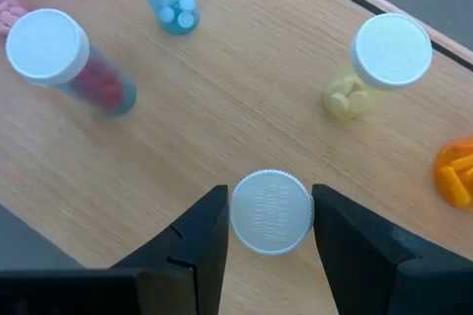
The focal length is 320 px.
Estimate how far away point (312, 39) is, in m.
0.171
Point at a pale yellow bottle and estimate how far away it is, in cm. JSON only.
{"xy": [390, 51], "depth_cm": 10.8}
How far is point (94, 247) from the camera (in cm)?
15.9
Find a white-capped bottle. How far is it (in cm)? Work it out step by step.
Location: (272, 211)
Edge pixels: (271, 169), (271, 254)
Size in the image = 254 - 169 = 85 px
Actual size: about 2.5 cm
Distance = focal length * actual size / size in the image = 320 * 2.5 / 85 = 9.4 cm
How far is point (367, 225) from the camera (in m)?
0.074
